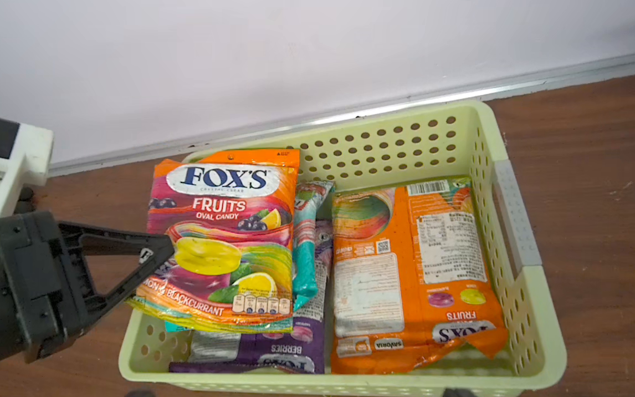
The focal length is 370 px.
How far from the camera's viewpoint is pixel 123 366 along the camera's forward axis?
0.908 ft

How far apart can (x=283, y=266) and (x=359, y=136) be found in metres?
0.134

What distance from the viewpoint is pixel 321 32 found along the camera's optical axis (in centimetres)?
41.4

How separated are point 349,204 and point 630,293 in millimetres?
220

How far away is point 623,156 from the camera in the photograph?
1.213 ft

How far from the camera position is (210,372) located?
11.61 inches

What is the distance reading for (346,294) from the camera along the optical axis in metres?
0.330

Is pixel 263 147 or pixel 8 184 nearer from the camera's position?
pixel 8 184

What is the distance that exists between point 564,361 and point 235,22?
1.286 ft

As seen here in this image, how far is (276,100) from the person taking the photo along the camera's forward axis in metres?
0.484

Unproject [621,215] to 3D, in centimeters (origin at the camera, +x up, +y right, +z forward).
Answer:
(-1.3, 24.7, 33.8)

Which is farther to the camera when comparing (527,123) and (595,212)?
(527,123)

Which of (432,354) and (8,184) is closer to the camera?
(8,184)

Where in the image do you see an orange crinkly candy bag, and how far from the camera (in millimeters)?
(223, 234), 304 millimeters

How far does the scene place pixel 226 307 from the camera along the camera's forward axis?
0.921ft

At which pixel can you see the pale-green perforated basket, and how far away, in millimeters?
(310, 384), 249 millimeters

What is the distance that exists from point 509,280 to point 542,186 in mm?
131

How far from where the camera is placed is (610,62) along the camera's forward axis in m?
0.426

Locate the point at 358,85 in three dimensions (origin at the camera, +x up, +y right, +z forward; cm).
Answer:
(12.9, 4.7, 46.4)
